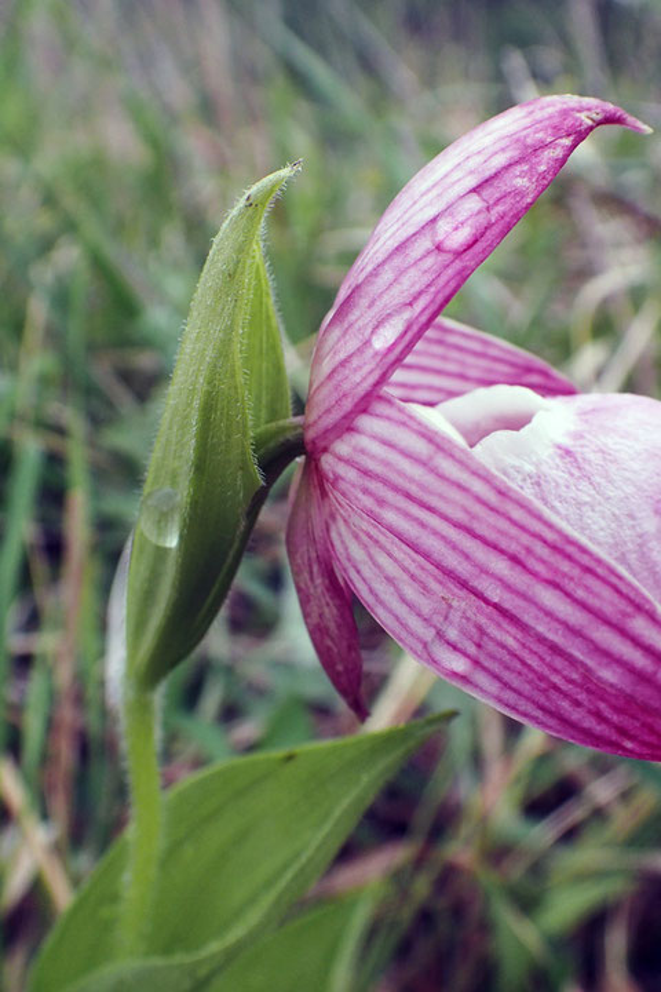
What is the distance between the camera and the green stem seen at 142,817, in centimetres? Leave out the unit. 17
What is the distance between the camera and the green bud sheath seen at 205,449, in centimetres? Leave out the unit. 15
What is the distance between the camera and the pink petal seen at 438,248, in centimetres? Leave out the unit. 15
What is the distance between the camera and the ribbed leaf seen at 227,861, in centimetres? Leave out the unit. 18
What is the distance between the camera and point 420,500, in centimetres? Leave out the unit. 14
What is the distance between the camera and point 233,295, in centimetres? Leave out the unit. 14
